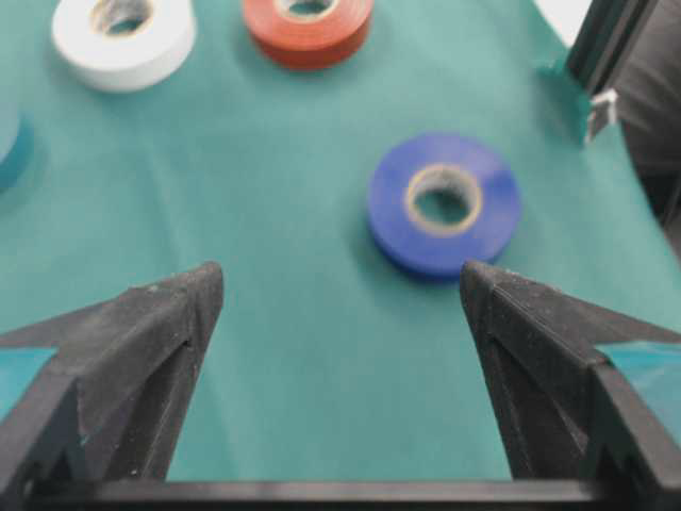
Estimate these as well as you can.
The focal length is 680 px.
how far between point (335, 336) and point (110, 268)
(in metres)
0.12m.
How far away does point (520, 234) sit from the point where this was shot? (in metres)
0.34m.
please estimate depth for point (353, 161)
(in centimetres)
36cm.
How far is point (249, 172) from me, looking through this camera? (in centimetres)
36cm.
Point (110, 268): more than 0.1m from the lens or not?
Yes.
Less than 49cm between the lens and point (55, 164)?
Yes.
